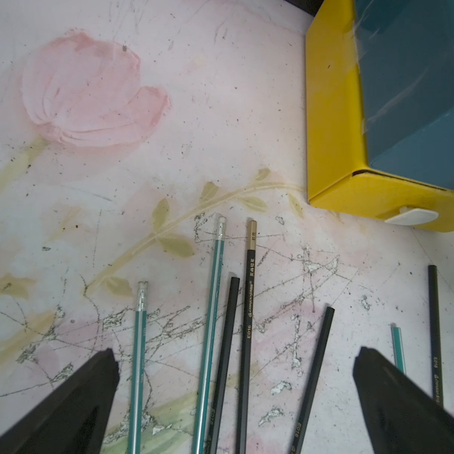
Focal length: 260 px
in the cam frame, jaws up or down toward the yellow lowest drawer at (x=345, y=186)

up

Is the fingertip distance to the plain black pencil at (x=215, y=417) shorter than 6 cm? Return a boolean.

false

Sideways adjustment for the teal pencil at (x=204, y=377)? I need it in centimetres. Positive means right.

-2

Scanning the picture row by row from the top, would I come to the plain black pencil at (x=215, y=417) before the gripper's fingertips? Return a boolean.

false

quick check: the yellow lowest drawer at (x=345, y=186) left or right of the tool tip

right

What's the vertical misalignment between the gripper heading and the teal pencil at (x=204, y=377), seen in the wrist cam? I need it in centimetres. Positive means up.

-9

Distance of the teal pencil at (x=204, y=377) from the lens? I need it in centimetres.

18

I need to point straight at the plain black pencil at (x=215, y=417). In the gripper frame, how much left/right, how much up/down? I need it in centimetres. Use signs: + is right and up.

[-1, -11]

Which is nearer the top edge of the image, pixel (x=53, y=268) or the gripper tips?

pixel (x=53, y=268)

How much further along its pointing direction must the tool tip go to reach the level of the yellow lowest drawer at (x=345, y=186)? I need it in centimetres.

13

